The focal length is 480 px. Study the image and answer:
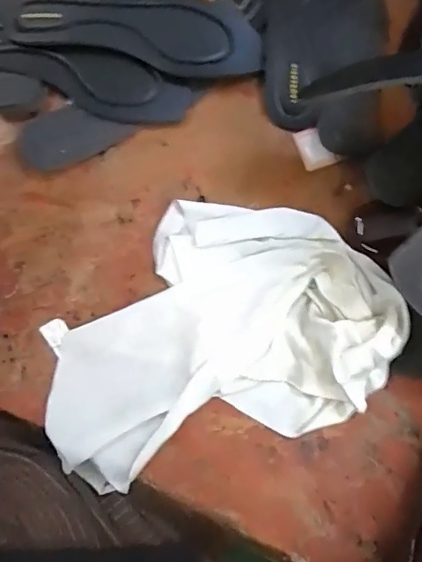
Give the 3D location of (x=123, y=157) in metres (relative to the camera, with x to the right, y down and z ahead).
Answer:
(-0.084, -0.120, 0.457)

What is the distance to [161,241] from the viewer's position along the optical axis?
17.23 inches

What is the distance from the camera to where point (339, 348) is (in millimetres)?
389

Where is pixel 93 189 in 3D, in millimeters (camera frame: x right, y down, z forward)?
(-111, -87, 452)

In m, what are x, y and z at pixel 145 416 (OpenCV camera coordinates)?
(-0.055, 0.113, 0.415)

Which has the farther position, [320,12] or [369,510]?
[320,12]

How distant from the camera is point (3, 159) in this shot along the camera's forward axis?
46.0cm

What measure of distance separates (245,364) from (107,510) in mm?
192

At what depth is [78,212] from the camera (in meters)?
0.45

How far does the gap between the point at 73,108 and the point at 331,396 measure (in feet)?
1.18

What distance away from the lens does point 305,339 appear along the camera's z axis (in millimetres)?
413

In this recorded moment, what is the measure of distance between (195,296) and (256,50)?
0.827 feet

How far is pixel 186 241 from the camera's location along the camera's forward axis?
1.438 feet

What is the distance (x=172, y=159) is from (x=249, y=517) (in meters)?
0.32

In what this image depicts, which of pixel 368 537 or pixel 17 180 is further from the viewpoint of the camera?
pixel 17 180

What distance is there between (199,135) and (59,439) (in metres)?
0.30

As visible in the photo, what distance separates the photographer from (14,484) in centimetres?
40.3

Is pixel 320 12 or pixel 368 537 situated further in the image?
pixel 320 12

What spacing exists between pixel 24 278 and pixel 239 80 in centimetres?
27.8

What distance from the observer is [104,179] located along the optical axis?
0.45 meters

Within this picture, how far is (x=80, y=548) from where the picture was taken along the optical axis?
393mm
